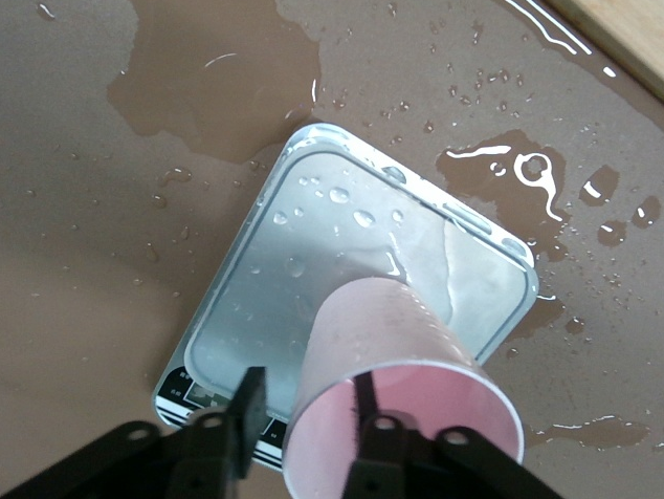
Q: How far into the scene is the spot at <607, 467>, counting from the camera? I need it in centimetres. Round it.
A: 29 centimetres
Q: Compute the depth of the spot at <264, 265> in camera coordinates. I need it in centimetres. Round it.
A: 19 centimetres
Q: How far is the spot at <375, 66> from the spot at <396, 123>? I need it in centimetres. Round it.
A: 3 centimetres
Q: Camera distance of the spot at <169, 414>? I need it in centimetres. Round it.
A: 24 centimetres
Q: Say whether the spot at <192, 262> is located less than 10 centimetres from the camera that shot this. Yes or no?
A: No
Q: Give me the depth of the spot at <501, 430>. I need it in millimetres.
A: 132 millimetres
